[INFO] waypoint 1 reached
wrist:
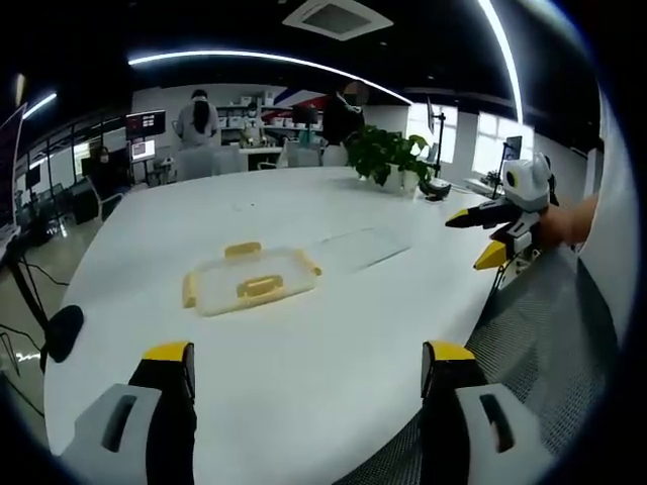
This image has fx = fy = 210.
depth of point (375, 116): 558.3 centimetres
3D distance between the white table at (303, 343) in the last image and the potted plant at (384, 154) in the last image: 77.5 centimetres
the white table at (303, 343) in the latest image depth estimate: 21.2 centimetres
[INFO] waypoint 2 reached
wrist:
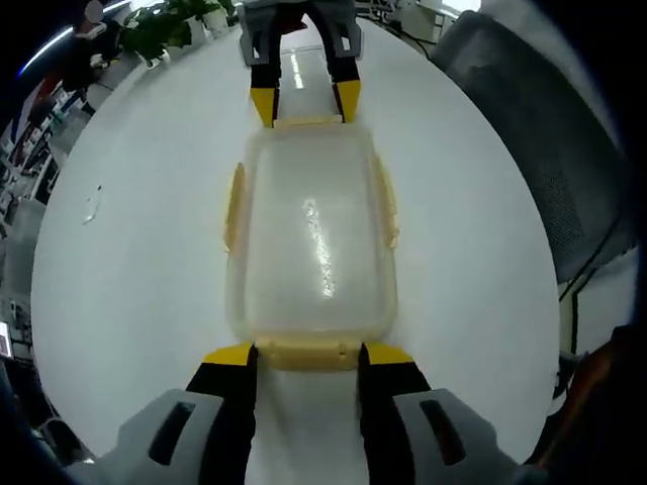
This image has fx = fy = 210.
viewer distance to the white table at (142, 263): 15.4 centimetres
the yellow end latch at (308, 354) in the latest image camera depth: 10.4 centimetres
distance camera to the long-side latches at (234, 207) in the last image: 14.4 centimetres
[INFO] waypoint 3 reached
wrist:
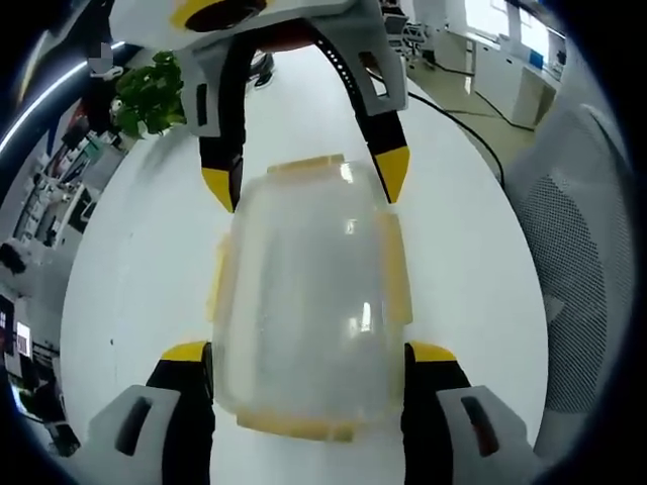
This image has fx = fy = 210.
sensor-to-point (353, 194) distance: 16.3 centimetres
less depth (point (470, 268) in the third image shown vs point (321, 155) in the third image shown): Point (470, 268) in the third image shown
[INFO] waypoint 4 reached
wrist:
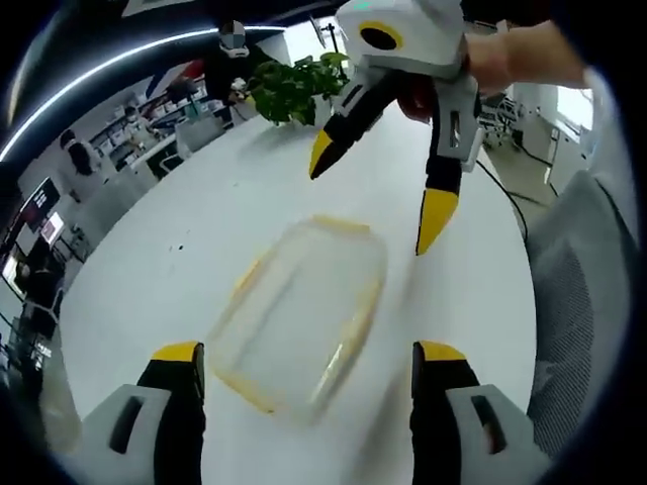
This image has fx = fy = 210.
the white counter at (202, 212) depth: 43.9 centimetres
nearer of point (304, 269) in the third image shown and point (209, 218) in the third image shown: Point (304, 269) in the third image shown
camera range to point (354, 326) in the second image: 12.5 centimetres
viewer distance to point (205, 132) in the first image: 199.0 centimetres
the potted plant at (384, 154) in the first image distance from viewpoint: 76.7 centimetres
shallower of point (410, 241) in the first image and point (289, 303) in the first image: Point (289, 303) in the first image
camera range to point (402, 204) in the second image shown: 15.2 centimetres
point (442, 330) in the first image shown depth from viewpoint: 22.5 centimetres
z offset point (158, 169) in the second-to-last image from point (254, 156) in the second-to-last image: 11.7 centimetres
